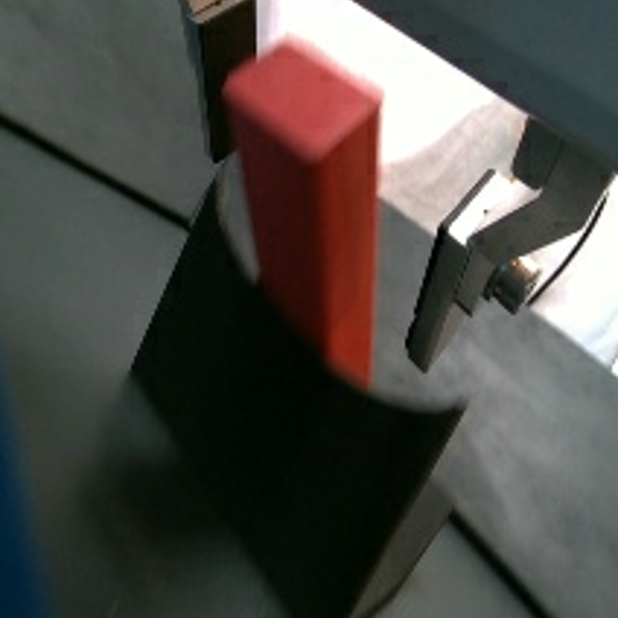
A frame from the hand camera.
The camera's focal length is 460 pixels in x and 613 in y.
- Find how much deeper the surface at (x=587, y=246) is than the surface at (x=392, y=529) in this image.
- 399 mm
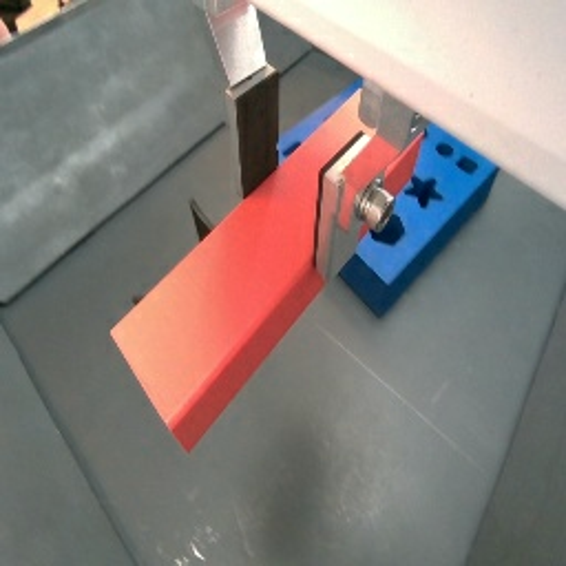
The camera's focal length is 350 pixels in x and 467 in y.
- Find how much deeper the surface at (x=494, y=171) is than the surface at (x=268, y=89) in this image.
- 303 mm
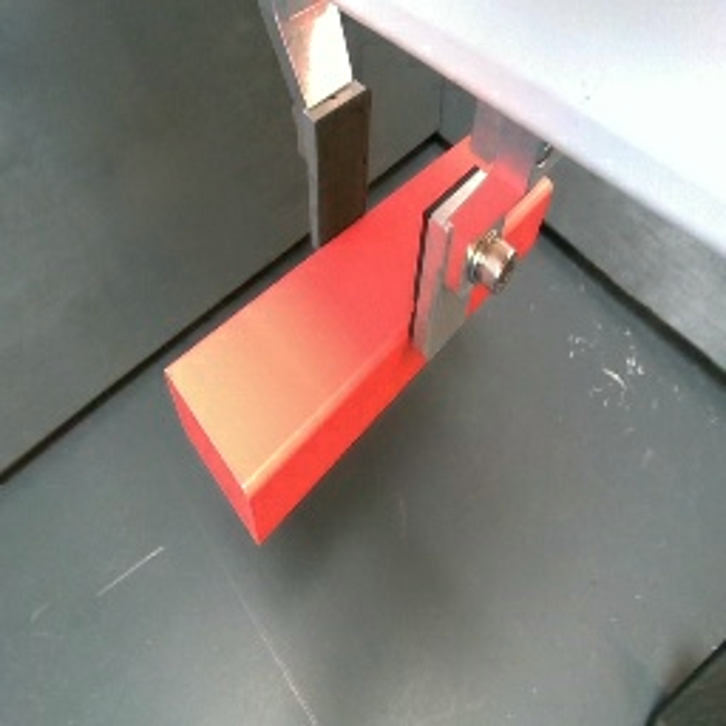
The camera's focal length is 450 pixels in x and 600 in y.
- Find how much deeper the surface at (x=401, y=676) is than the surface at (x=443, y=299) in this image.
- 49 mm
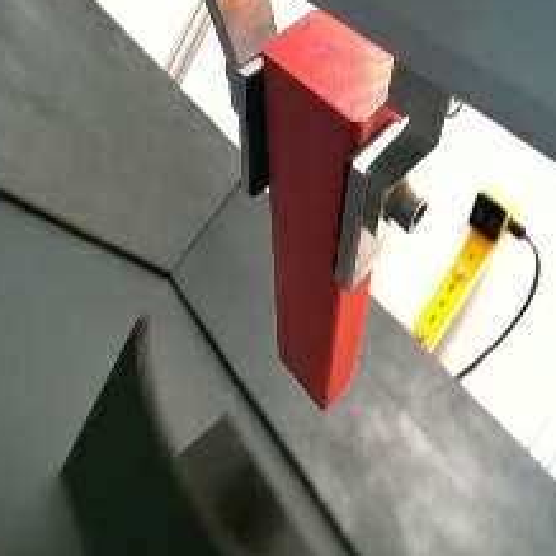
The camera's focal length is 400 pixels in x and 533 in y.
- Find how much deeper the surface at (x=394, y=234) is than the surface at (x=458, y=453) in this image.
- 213 mm
